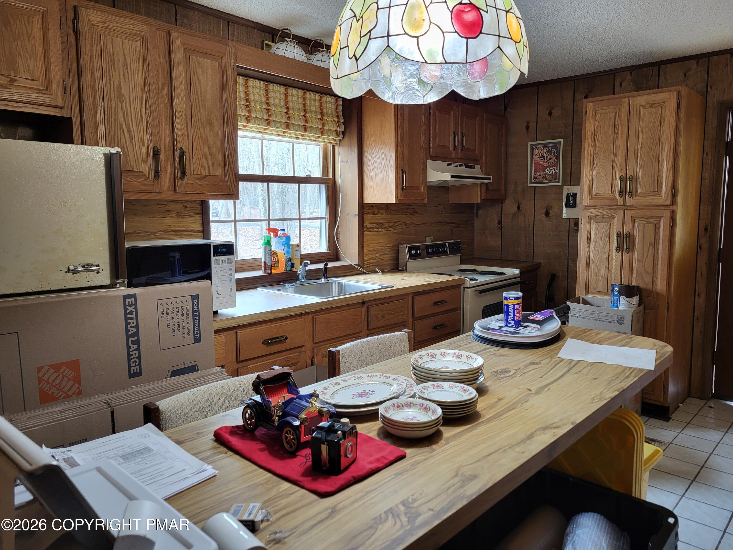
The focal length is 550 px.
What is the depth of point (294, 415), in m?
1.070
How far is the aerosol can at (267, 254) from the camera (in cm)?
343.9
